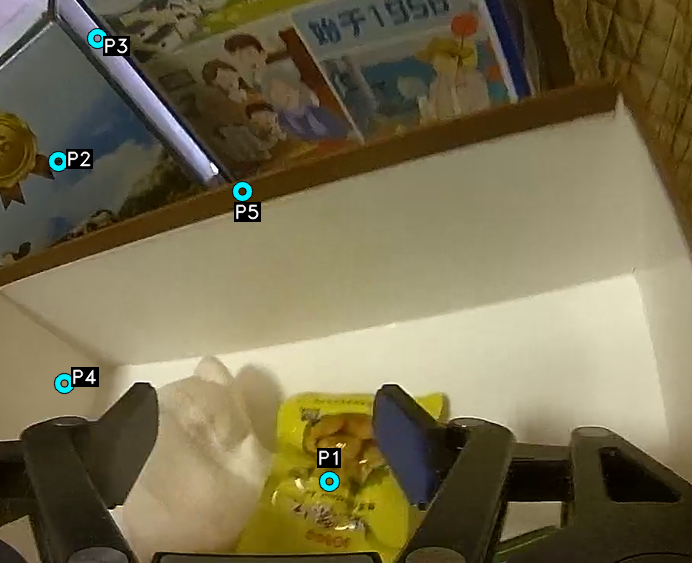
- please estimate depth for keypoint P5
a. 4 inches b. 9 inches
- b
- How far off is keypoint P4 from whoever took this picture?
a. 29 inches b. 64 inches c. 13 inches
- c
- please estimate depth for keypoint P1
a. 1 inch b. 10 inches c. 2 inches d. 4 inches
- b
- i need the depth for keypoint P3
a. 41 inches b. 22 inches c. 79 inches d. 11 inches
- d
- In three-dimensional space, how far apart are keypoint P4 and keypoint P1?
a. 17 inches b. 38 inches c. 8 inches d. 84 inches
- c
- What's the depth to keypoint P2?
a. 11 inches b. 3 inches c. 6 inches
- a
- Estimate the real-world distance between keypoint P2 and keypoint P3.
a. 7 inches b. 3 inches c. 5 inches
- b
